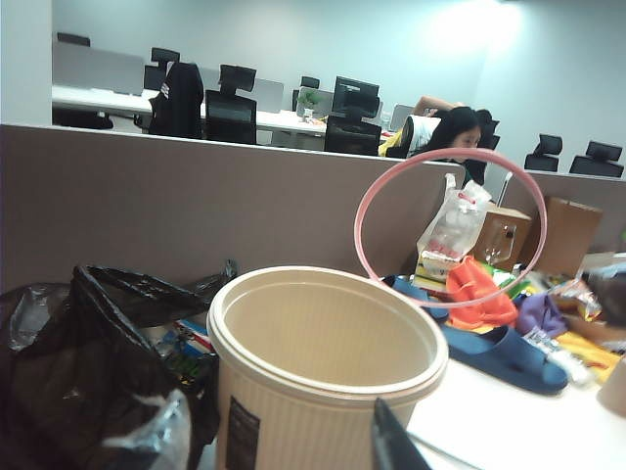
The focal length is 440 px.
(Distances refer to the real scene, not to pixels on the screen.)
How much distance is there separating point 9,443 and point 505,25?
678.8 cm

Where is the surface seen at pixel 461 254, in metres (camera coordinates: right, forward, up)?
(0.354, 1.125, -0.045)

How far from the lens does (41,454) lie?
40.7cm

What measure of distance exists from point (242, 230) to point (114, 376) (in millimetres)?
526

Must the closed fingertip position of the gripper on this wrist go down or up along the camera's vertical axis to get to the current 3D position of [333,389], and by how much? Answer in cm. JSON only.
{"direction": "down", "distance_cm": 8.7}

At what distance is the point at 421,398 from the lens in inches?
15.52

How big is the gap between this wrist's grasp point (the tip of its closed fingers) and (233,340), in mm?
320

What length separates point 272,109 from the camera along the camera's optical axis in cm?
482.4

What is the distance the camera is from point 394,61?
20.801ft

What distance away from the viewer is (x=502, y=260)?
1.200m

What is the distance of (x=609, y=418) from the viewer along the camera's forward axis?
0.826 m

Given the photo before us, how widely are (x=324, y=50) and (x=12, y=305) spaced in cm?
653.5

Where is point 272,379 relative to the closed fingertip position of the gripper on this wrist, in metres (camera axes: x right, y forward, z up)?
(-0.031, 0.272, -0.080)

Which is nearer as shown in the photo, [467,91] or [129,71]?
[129,71]

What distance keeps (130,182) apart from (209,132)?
2.958 metres

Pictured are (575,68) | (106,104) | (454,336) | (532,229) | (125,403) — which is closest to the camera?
(125,403)

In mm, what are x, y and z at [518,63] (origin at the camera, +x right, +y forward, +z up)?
(2502, 5656, 2193)

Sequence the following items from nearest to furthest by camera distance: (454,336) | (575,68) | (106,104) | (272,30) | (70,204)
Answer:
(70,204), (454,336), (106,104), (575,68), (272,30)

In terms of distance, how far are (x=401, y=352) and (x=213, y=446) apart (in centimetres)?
30.1

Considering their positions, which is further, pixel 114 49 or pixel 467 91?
pixel 467 91

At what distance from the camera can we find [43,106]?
216.2 centimetres

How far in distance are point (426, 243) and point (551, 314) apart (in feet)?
1.103

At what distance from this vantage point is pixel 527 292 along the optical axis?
112.8 centimetres

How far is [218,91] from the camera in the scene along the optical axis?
3.505m

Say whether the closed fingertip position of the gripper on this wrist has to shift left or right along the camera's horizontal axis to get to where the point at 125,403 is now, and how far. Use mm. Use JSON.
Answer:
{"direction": "left", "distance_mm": 169}

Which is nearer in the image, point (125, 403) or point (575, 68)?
point (125, 403)

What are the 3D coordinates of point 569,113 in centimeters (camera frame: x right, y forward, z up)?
(276.7, 497.3, 137.3)
